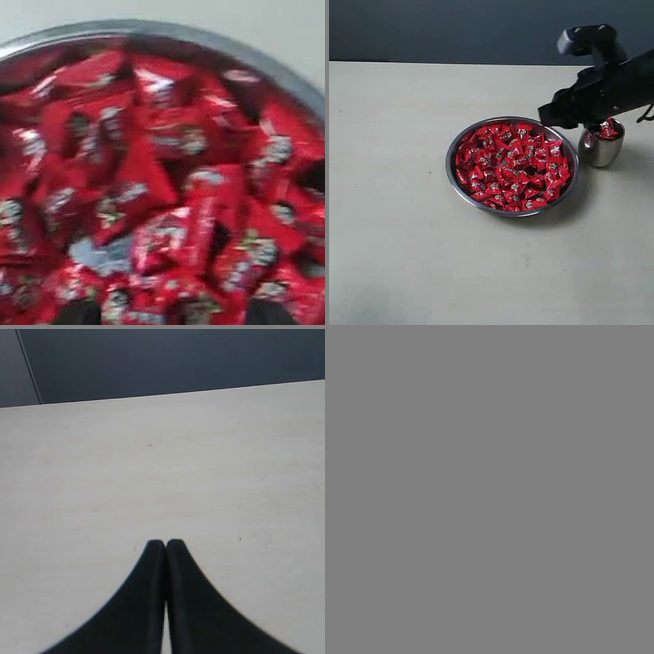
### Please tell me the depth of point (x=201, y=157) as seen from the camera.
25.5 centimeters.

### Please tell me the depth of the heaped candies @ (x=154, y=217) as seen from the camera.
25.5 centimeters.

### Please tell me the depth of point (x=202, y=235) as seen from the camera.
24.1 centimeters.

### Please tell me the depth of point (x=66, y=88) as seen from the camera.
26.6 centimeters.

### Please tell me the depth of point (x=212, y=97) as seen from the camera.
26.1 centimeters.

